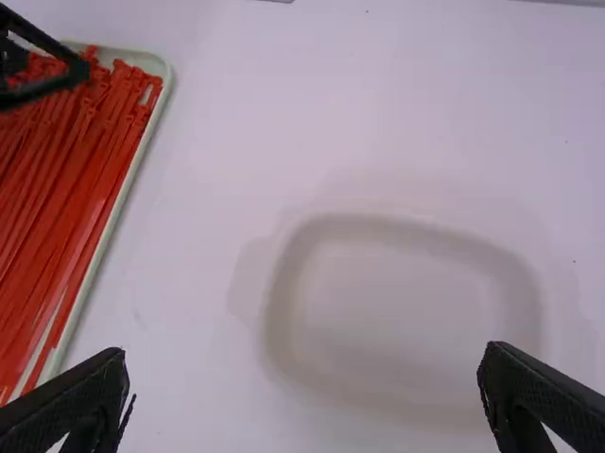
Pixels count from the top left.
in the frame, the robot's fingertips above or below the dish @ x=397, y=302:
below
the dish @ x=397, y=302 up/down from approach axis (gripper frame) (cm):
10 down
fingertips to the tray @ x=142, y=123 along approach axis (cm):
29
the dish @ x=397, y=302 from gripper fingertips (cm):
21
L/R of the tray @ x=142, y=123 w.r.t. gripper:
left
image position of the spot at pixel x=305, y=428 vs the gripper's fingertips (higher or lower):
lower
